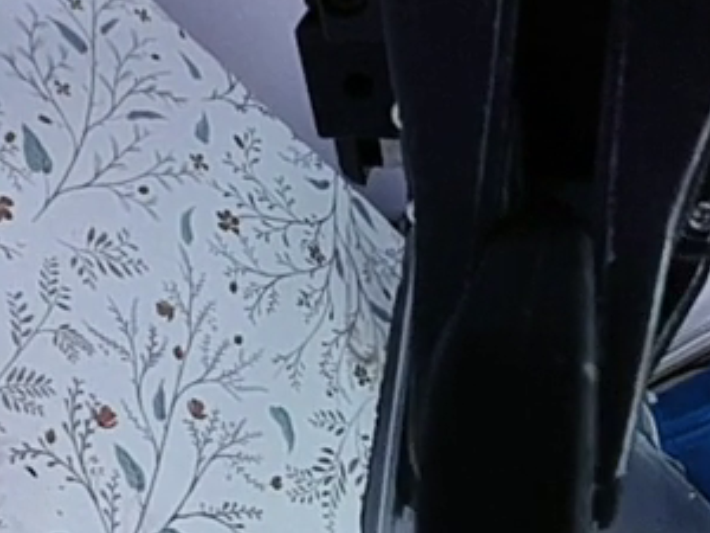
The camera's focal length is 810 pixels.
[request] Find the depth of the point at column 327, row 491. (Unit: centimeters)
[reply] About 43.3 centimeters
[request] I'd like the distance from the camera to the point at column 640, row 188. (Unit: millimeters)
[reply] About 91 millimeters
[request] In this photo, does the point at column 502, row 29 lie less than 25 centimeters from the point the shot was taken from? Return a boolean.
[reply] True
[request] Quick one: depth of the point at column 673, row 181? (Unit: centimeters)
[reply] About 9.1 centimeters
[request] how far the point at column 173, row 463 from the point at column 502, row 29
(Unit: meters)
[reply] About 0.310 meters
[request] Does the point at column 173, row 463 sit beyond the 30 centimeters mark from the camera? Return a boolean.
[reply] True
